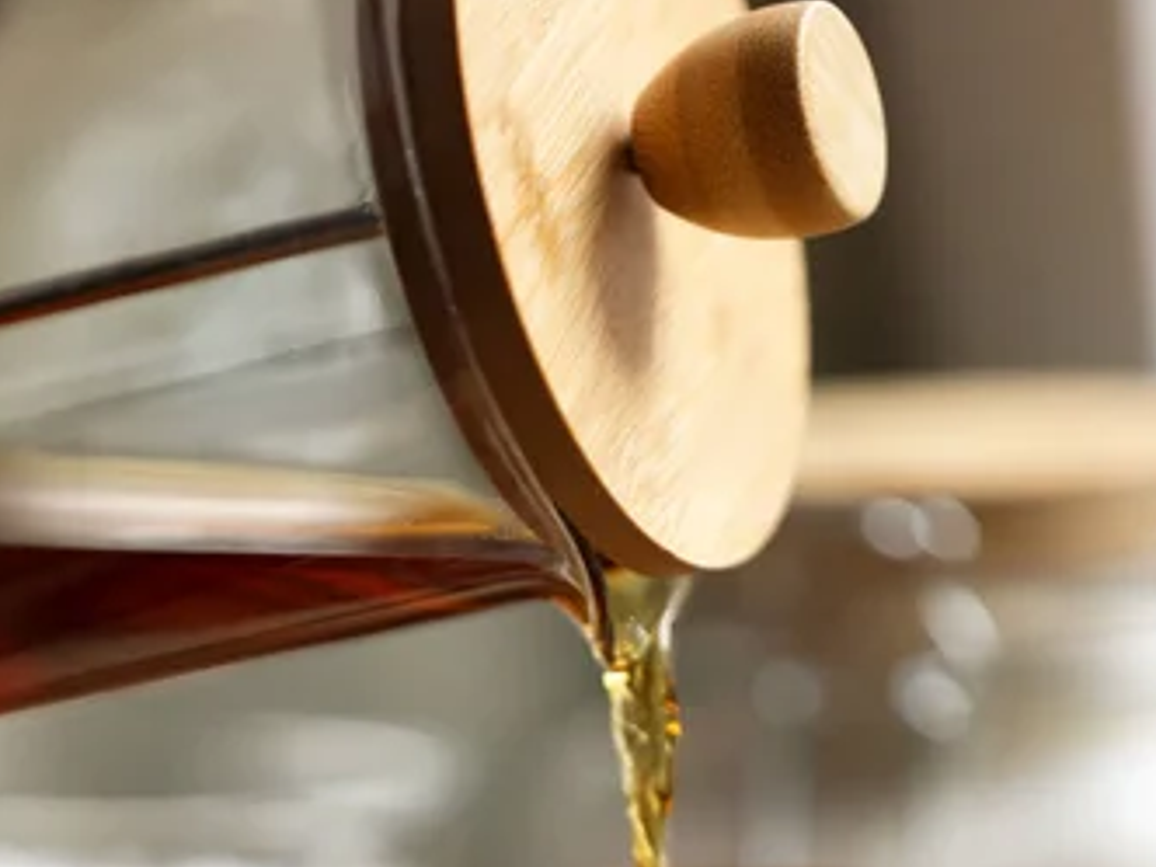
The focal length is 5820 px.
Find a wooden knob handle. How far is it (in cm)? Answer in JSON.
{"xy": [767, 127], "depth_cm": 69.9}
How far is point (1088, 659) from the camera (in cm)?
95.8
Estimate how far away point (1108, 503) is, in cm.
92.8
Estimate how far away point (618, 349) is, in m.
0.71
